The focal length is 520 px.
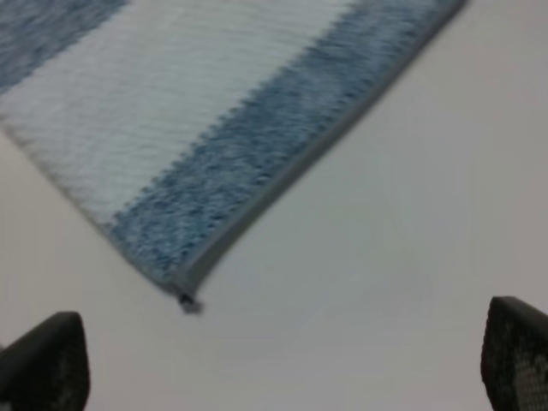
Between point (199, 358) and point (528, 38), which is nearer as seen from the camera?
point (199, 358)

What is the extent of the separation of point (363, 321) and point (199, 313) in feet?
0.356

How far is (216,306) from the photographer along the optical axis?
1.077 feet

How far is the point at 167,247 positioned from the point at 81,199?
2.29 inches

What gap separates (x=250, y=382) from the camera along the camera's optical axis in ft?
1.080

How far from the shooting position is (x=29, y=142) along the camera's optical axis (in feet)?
1.016

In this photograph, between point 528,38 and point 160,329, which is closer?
point 160,329

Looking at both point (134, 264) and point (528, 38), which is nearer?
point (134, 264)

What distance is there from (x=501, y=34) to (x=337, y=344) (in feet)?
0.856

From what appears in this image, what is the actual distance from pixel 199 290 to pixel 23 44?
0.178 meters

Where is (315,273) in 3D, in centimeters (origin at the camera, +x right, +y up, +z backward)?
(2.6, -4.4, -34.5)

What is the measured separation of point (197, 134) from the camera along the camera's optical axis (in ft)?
1.051

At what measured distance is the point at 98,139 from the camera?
0.309m

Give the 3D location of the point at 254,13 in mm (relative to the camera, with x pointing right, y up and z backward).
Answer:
(-14, 122, -329)

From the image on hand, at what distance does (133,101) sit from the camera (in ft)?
1.036

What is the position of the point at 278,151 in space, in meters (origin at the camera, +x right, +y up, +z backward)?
(0.001, 0.035, -0.328)

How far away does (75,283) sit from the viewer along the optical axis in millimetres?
312

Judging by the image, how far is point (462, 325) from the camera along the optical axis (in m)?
0.365

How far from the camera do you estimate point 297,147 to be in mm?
332

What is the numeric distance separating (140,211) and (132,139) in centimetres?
4.4

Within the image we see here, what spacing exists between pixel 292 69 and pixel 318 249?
11.8cm
